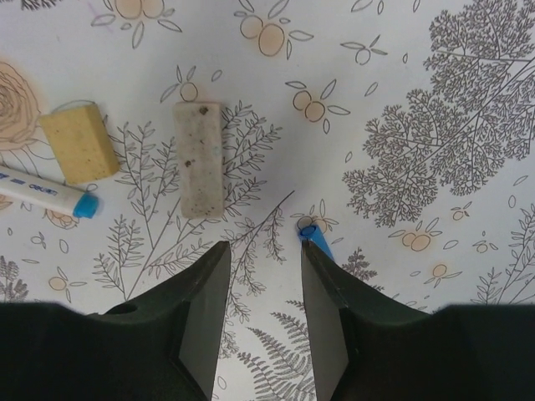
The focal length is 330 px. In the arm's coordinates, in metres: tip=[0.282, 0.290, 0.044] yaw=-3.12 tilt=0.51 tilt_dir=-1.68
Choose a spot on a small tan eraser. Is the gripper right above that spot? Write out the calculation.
Small tan eraser: pixel (75, 131)
Where the gripper would land: (261, 221)
Offset right in the image ≈ -0.081 m
Offset up in the image ≈ 0.050 m
Image right, in the arm's axes = (cos(yaw), sin(yaw)) = (cos(-3.12), sin(-3.12)) = (-1.000, -0.022)
Image up, in the arm's axes = (-sin(yaw), cos(yaw)) = (0.022, -1.000)
Move = offset right * image right + offset up * image up = -0.081 * (-1.000, -0.022) + 0.050 * (0.022, -1.000) = (0.082, -0.048) m
Target = tip + move = (0.282, 0.290) + (0.082, -0.048) = (0.364, 0.242) m
Length of the move = sqrt(0.082^2 + (-0.048)^2) = 0.095 m
Lined up (within 0.02 m)? 0.095 >= 0.02, so no
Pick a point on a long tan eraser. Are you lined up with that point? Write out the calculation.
Long tan eraser: pixel (197, 120)
Where the gripper would land: (261, 221)
Offset right in the image ≈ -0.028 m
Offset up in the image ≈ 0.055 m
Image right, in the arm's axes = (cos(yaw), sin(yaw)) = (cos(-3.12), sin(-3.12)) = (-1.000, -0.022)
Image up, in the arm's axes = (-sin(yaw), cos(yaw)) = (0.022, -1.000)
Move = offset right * image right + offset up * image up = -0.028 * (-1.000, -0.022) + 0.055 * (0.022, -1.000) = (0.029, -0.054) m
Target = tip + move = (0.282, 0.290) + (0.029, -0.054) = (0.311, 0.236) m
Length of the move = sqrt(0.029^2 + (-0.054)^2) = 0.061 m
Lined up (within 0.02 m)? 0.061 >= 0.02, so no
